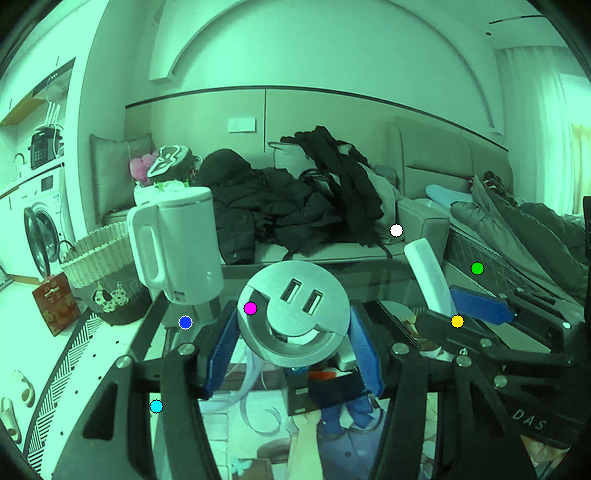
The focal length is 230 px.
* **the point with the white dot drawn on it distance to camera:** 1076mm.
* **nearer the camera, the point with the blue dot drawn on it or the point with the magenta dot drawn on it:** The point with the magenta dot drawn on it.
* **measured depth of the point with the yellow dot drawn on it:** 98mm.
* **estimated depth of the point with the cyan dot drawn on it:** 201mm.
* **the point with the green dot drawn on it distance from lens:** 816mm.
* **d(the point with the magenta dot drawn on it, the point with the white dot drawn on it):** 1114mm.
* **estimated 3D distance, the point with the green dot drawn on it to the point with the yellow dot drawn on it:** 1062mm.
